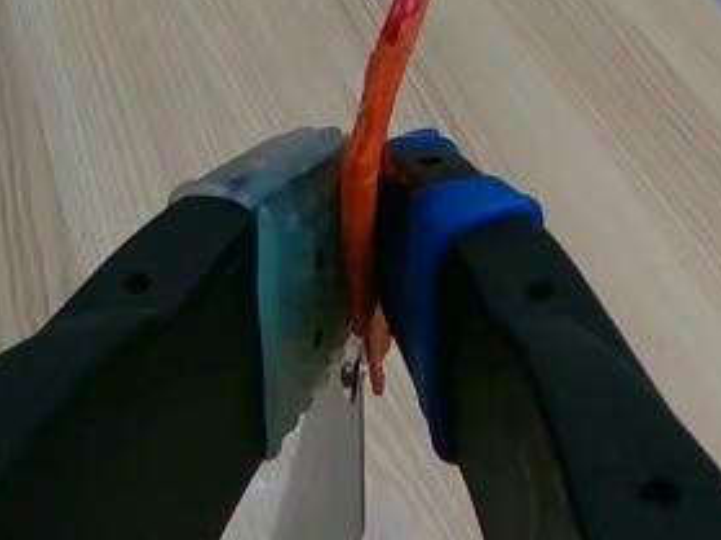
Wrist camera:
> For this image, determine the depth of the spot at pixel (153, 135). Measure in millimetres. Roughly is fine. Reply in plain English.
The camera is 446 millimetres from the spot at pixel (153, 135).
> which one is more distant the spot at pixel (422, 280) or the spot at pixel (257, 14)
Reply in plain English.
The spot at pixel (257, 14) is the more distant one.
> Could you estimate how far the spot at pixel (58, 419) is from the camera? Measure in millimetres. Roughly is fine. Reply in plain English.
Around 73 millimetres.
